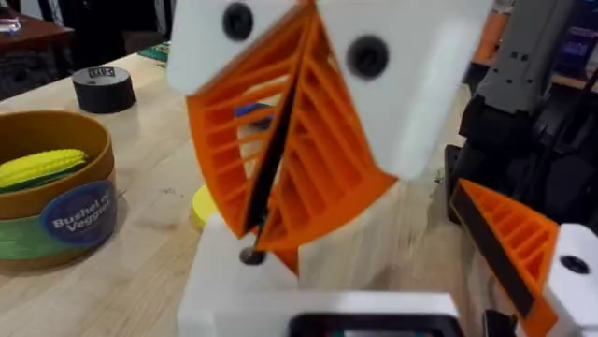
What's the distance from my viewpoint to the spot at pixel (440,188)? About 48.9 cm
Assess if the spot at pixel (216,194) is at a larger distance from the camera than the holder at pixel (224,280). Yes
Let me check the distance from the orange ribbed wedge at pixel (510,238) to the yellow toy corn at pixel (42,168). About 37.9 cm
Estimate the camera's range to the yellow toy corn at pixel (42,168). About 31.7 cm
What's the straight distance from the holder at pixel (224,280) over to the spot at pixel (440,188)? About 43.6 cm
If you stretched a string from the black tape roll at pixel (103,88) straight to the spot at pixel (178,273), how long would it be? About 36.1 cm
